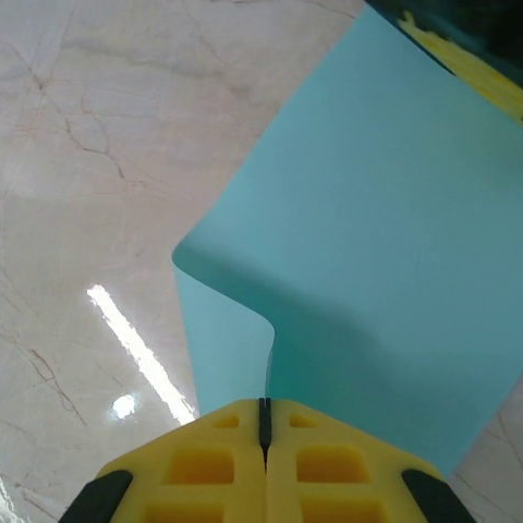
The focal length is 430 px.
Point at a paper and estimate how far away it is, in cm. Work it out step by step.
Pixel: (411, 240)
Edge pixels: (241, 170), (520, 373)
Size in the image = sqrt((520 - 241)^2 + (373 - 170)^2) = 345 px
Real size ≈ 9.7 cm
Depth = focal length * real size / size in the image = 430 * 9.7 / 345 = 12.1 cm
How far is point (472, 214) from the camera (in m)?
0.12
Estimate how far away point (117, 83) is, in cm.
15.0
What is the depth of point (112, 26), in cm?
15.4
